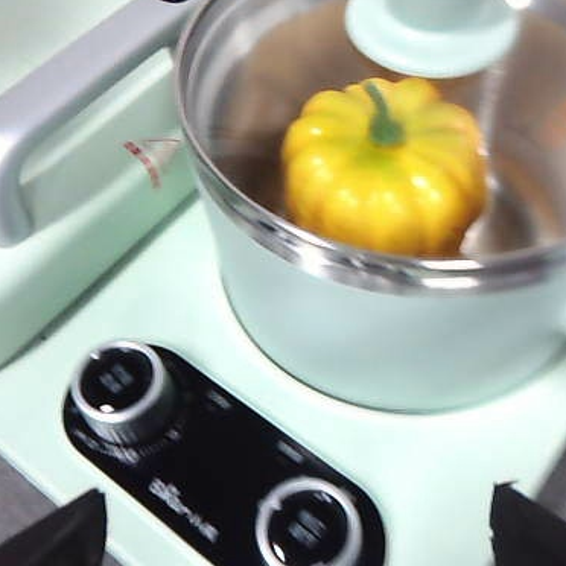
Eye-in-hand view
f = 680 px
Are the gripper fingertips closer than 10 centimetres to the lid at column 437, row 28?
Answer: No
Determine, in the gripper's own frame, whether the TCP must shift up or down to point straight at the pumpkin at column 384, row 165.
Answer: Up
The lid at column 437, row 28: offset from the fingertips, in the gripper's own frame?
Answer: Right 0.039 metres / up 0.085 metres / forward 0.108 metres
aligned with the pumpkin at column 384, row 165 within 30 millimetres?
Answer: No
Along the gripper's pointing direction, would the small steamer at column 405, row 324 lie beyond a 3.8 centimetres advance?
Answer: Yes
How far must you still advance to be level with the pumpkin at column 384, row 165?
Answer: ~0.153 metres
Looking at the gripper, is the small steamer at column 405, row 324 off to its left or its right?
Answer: Right
